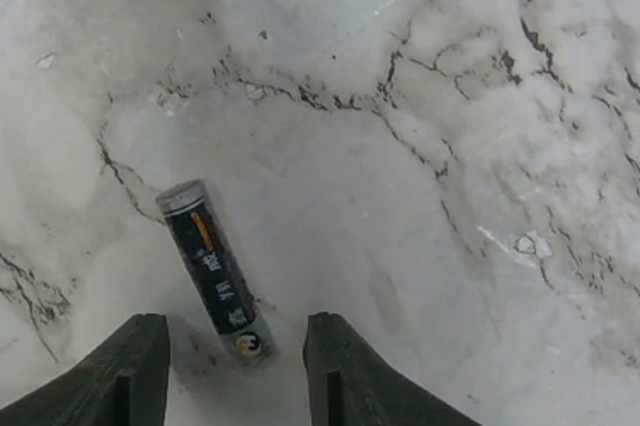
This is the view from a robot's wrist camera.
**left or right of the jaws: the battery at (186, 207)**
Left

**How far forward until the jaws are level with the battery at (186, 207)?**
1.7 centimetres

